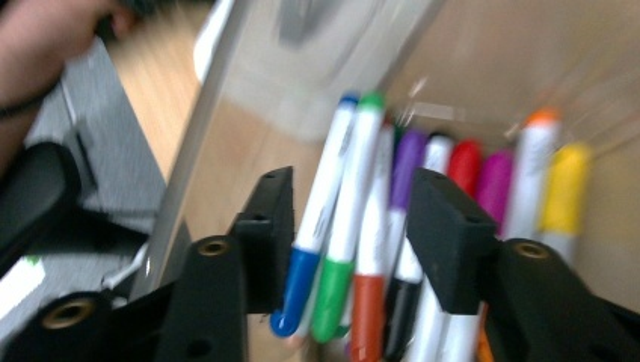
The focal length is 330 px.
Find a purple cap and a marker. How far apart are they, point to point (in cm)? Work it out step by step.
Purple cap: at (409, 154), depth ≈ 18.9 cm
Marker: at (319, 210), depth ≈ 17.8 cm
Offset in the image plane ≈ 6.1 cm
Depth offset = 18.9 − 17.8 = 1.1 cm
Distance = √(offset in the image plane² + depth offset²) = √(6.1² + 1.1²) = 6.2 cm
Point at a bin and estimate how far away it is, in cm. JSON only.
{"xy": [497, 59], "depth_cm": 20.7}
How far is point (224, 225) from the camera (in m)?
0.252
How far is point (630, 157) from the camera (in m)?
0.174
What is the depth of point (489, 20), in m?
0.214
